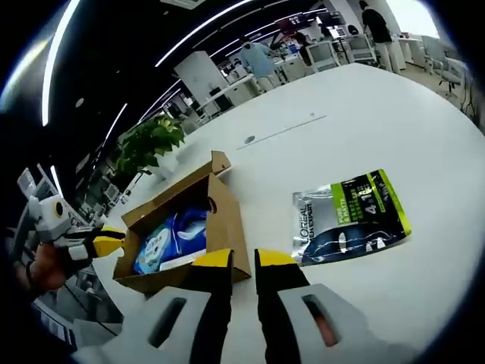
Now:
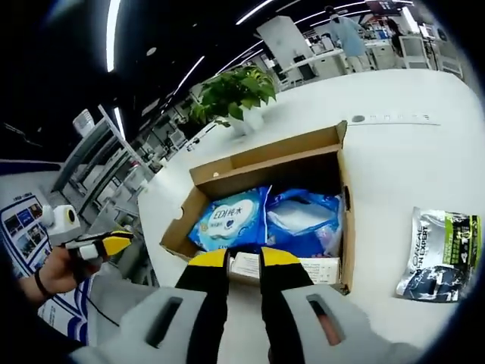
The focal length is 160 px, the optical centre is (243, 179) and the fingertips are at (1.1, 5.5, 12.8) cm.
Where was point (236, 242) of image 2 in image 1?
[160, 260]
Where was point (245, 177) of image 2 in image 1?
[159, 212]
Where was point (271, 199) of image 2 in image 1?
[177, 222]
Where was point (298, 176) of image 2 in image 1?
[190, 201]
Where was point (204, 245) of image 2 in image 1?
[144, 272]
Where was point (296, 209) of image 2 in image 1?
[196, 225]
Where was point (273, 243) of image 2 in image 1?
[181, 252]
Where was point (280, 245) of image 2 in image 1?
[186, 251]
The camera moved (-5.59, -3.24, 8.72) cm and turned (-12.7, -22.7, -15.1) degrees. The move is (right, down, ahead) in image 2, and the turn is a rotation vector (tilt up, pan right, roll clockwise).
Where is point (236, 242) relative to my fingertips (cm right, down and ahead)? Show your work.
Match in image 1: (160, 260)
Lens distortion: too large to triangulate
Estimated depth ~ 21.4 cm
Right of the camera ~ -1.0 cm
Down from the camera ~ 8.9 cm
From the fingertips = (right, down, depth) - fingertips = (-1.0, 8.9, 21.4) - (1.1, 5.5, 12.8) = (-2.1, 3.4, 8.6) cm
Between the fingers? no
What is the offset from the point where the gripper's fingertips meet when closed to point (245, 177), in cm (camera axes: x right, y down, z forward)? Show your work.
Match in image 1: (159, 212)
Lens distortion: too large to triangulate
Estimated depth ~ 26.6 cm
Right of the camera = (x - centre x) * depth / focal length = (245 - 243) * 26.6 / 160 = 0.3 cm
Down from the camera = (y - centre y) * depth / focal length = (177 - 179) * 26.6 / 160 = -0.3 cm
From the fingertips = (right, down, depth) - fingertips = (0.3, -0.3, 26.6) - (1.1, 5.5, 12.8) = (-0.8, -5.8, 13.8) cm
Between the fingers? no
